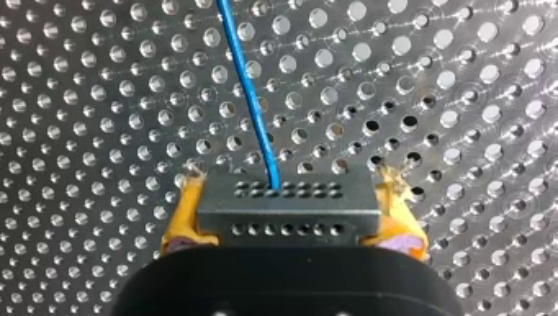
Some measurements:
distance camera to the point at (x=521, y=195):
0.254 m
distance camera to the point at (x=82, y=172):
0.329 m
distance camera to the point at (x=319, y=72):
0.262 m
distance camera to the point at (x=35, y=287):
0.369 m
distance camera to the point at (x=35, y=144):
0.327 m
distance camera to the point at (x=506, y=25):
0.232 m
